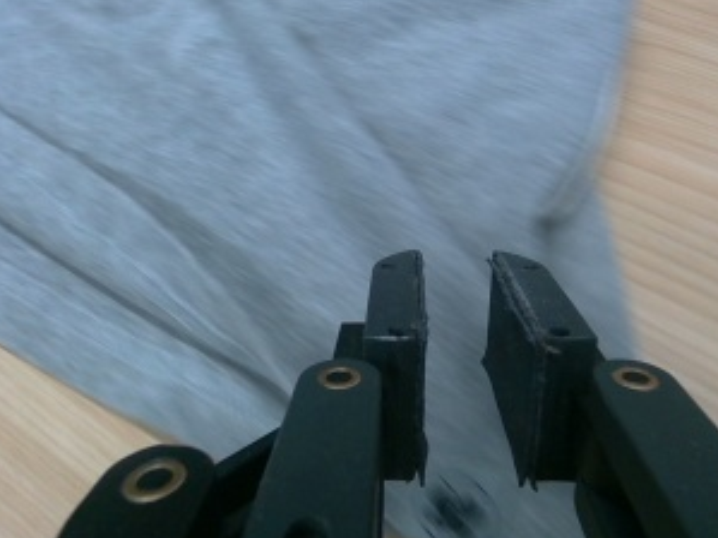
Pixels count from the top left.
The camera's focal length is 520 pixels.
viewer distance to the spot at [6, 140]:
7.5 in
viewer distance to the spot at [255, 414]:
5.6 in
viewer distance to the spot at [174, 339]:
6.0 in
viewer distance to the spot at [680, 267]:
5.9 in
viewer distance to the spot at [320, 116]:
7.3 in
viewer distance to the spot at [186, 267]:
6.4 in
